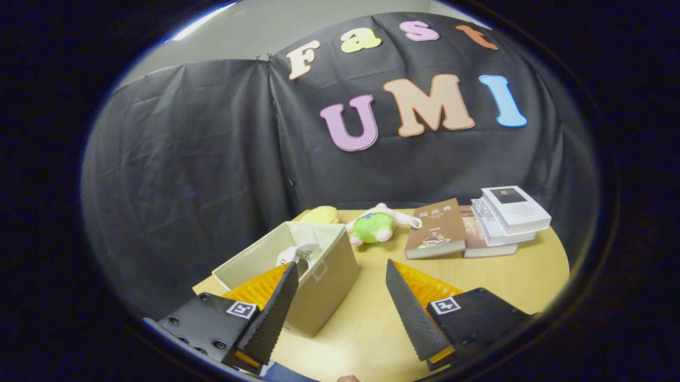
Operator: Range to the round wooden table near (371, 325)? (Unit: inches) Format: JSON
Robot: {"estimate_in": 9.9}
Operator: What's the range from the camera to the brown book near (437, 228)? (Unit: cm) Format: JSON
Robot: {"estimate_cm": 46.0}
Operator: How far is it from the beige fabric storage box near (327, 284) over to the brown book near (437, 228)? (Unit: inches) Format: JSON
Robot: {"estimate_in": 14.4}
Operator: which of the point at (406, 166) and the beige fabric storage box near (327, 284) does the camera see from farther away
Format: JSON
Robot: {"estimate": "point at (406, 166)"}
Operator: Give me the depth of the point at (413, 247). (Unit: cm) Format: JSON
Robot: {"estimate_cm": 42.7}
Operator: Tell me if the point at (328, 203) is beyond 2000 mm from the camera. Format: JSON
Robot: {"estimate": false}
